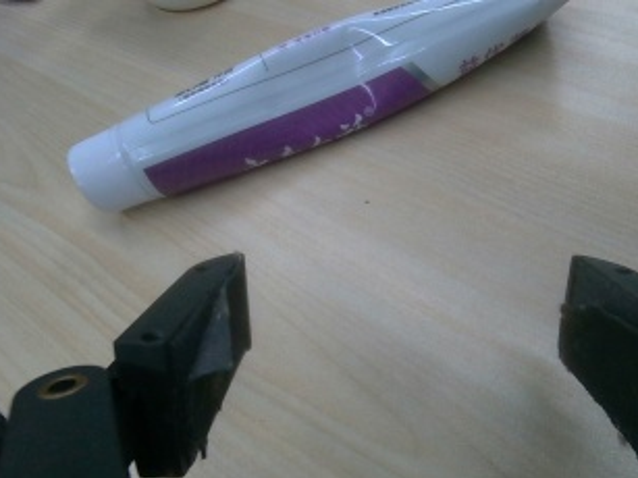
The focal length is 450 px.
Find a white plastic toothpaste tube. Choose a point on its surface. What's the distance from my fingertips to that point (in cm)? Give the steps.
Where the fingertips would meet: at (398, 275), depth: about 11.2 cm
White plastic toothpaste tube: at (343, 75), depth: about 16.2 cm
Forward = object depth - fingertip depth = 16.2 - 11.2 = 5.0 cm
Right of the fingertips: about -1.6 cm
Down from the fingertips: about -6.9 cm
Straight-line distance = sqrt(forward^2 + right^2 + down^2) = sqrt(5.0^2 + (-1.6)^2 + (-6.9)^2) = 8.7 cm
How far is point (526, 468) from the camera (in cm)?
11.4
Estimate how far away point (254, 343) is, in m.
0.143
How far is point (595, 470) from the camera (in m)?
0.111
